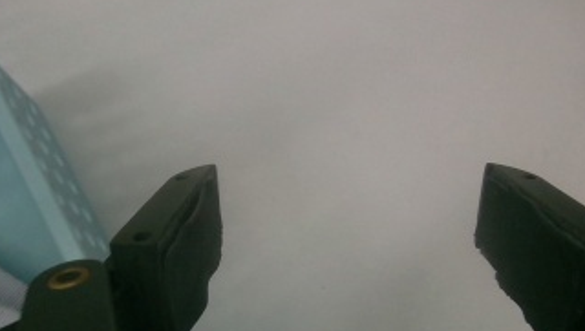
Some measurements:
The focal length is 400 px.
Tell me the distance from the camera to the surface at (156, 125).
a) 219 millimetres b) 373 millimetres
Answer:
a
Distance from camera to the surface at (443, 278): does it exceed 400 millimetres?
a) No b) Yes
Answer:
a
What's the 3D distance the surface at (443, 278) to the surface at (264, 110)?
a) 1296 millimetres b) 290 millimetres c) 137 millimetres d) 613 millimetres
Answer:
c
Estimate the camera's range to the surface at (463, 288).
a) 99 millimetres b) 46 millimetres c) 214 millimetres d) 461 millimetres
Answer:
c
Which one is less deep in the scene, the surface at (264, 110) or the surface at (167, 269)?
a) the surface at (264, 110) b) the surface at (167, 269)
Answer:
b
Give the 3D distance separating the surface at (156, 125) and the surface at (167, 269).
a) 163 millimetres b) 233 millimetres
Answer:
a
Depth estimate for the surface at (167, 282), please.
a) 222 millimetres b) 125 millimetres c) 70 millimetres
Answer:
c
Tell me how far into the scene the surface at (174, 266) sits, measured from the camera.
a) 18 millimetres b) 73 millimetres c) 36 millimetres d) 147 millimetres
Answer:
b
